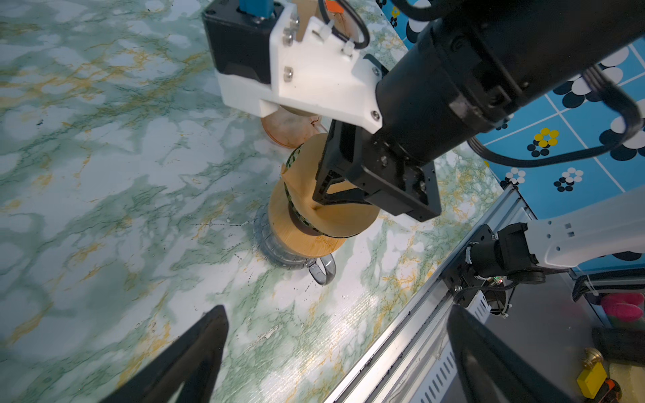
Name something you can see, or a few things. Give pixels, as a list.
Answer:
- clear glass mug (279, 248)

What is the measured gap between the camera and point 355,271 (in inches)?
14.47

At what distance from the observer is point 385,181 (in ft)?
0.382

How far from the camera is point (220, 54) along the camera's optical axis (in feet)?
0.358

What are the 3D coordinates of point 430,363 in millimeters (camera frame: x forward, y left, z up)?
(361, -149, -265)

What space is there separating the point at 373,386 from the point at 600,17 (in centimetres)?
39.9

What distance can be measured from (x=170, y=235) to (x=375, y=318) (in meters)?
0.310

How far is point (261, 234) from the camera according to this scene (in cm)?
32.7

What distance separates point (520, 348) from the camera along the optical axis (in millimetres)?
444

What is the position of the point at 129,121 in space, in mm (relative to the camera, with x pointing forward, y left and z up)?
(311, 286, 84)

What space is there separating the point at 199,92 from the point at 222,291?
0.953ft

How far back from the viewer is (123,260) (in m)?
0.258

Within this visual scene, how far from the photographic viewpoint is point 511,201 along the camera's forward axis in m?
0.623

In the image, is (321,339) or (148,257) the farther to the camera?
(321,339)

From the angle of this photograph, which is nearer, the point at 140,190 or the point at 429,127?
the point at 429,127

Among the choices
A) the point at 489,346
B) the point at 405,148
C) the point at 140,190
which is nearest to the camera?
the point at 489,346

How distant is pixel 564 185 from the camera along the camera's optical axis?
1.883 feet

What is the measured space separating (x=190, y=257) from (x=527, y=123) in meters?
0.778
